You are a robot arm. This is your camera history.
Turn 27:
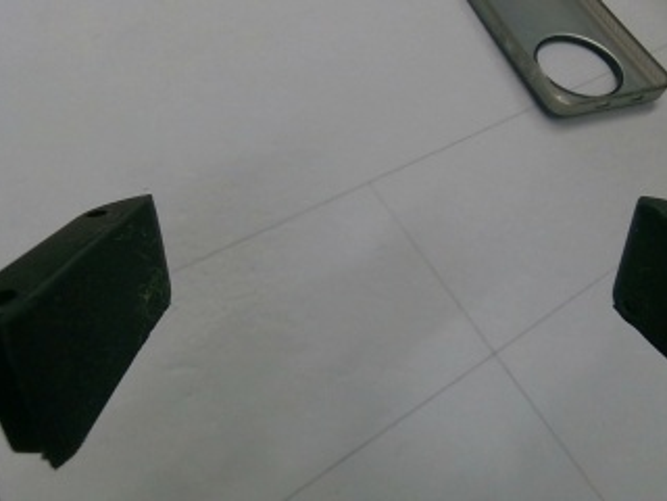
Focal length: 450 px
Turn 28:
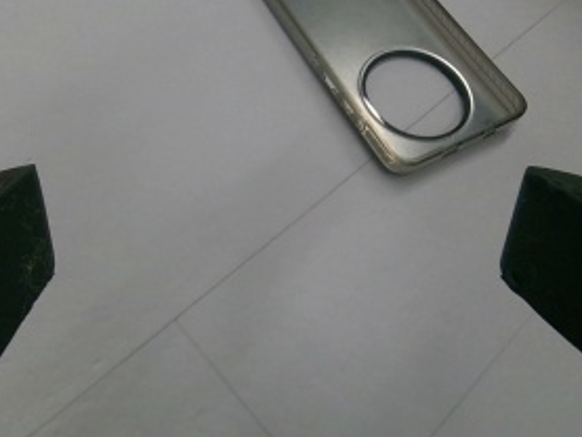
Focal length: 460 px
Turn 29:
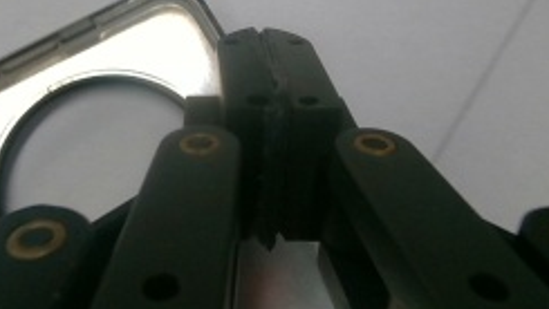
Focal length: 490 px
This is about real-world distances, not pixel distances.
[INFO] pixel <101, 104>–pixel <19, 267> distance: 2.6 inches
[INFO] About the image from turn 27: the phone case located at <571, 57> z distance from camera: 10.3 inches
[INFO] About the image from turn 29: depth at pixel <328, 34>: 5.0 inches
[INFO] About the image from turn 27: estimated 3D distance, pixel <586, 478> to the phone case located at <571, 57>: 9.0 inches
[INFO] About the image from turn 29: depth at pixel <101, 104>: 4.5 inches
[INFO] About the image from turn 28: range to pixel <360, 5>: 9.6 inches
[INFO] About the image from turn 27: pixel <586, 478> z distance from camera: 6.2 inches
